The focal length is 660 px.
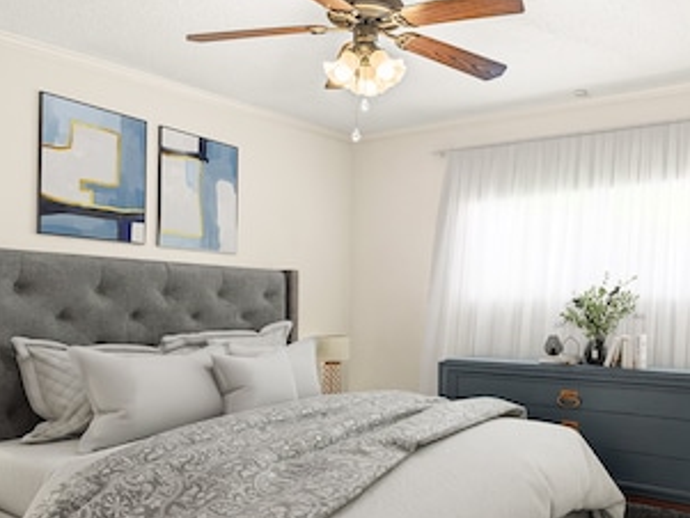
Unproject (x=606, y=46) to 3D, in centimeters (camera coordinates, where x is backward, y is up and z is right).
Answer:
(-321, 106, 132)

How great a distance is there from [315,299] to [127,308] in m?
1.52

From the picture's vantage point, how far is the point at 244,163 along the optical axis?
4.53m

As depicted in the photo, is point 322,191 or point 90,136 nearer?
point 90,136

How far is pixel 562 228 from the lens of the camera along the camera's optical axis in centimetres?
407

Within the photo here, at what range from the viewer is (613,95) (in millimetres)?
3921

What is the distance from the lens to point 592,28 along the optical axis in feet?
9.88

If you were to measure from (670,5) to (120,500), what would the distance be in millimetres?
2794

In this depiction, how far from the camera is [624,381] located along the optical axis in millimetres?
3315

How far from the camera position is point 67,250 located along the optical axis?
147 inches

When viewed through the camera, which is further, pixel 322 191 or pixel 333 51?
pixel 322 191

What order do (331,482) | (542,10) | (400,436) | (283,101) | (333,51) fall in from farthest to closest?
(283,101) > (333,51) > (542,10) > (400,436) > (331,482)

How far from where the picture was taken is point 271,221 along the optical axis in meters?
4.66

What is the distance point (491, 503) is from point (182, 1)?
2.41 metres

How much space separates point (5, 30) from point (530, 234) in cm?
300

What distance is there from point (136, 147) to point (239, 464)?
243 cm

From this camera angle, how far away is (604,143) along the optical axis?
3.95 meters

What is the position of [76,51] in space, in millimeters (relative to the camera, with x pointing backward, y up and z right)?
(-3738, 1042, -1318)

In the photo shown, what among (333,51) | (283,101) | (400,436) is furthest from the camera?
(283,101)

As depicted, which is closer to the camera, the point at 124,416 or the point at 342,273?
the point at 124,416

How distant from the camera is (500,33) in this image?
124 inches

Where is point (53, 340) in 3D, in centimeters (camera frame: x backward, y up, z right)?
(-345, -41, -136)

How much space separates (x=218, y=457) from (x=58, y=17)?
7.32 feet
